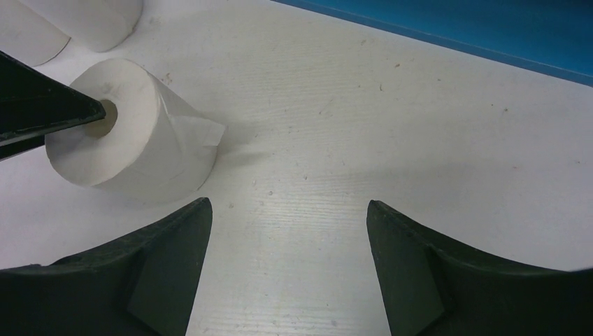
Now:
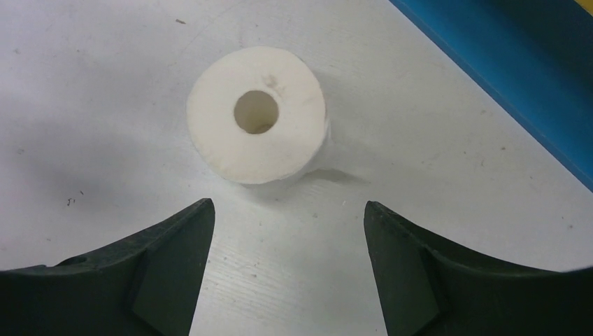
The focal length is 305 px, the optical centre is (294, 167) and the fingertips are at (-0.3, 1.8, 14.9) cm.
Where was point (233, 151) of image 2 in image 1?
[85, 160]
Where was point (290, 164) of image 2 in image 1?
[133, 150]
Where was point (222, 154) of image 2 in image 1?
[77, 166]
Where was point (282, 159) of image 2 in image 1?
[126, 148]
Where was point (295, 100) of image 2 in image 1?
[129, 94]
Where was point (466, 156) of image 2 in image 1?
[361, 89]
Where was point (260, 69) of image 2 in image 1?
[97, 82]
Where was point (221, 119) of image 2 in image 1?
[74, 137]
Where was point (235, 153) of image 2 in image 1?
[87, 161]
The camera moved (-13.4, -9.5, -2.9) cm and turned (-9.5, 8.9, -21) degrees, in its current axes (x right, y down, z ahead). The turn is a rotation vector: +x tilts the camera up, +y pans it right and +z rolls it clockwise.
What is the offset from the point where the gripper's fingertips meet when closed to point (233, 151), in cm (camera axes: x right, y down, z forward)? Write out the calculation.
Same point in image 1: (85, 160)
Lens distortion: small
Without the rotation = (85, 160) rotated by (9.5, -8.9, 21) degrees = (26, 7)
Shift in x = 26 − 233 = -207 px
Pixels from centre = 26 − 294 = -268 px
Depth = (focal length × move right − pixels from centre × move ahead) / shift = (305 × (-13.4) − (-268) × (-2.9)) / (-207) = (-4087 − 777.2) / (-207) = -4864.2 / (-207) = 23.5 cm
Right of the camera = (x − centre x) × depth / focal length = (233 − 294) × 23.5 / 305 = -4.7 cm
Down from the camera = (y − centre y) × depth / focal length = (151 − 167) × 23.5 / 305 = -1.2 cm
From the fingertips = (right, down, depth) − fingertips = (-4.7, -1.2, 23.5) − (-0.3, 1.8, 14.9) = (-4.4, -3.0, 8.6) cm
Between the fingers? no
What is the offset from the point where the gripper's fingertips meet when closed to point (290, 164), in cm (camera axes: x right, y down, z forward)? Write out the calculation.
Same point in image 1: (133, 150)
Lens distortion: small
Without the rotation = (133, 150) rotated by (9.5, -8.9, 21) degrees = (89, 20)
Shift in x = 89 − 290 = -201 px
Pixels from centre = 89 − 294 = -205 px
Depth = (focal length × move right − pixels from centre × move ahead) / shift = (305 × (-13.4) − (-205) × (-2.9)) / (-201) = (-4087 − 594.5) / (-201) = -4681.5 / (-201) = 23.3 cm
Right of the camera = (x − centre x) × depth / focal length = (290 − 294) × 23.3 / 305 = -0.3 cm
Down from the camera = (y − centre y) × depth / focal length = (164 − 167) × 23.3 / 305 = -0.2 cm
From the fingertips = (right, down, depth) − fingertips = (-0.3, -0.2, 23.3) − (-0.3, 1.8, 14.9) = (0.0, -2.0, 8.4) cm
Between the fingers? no
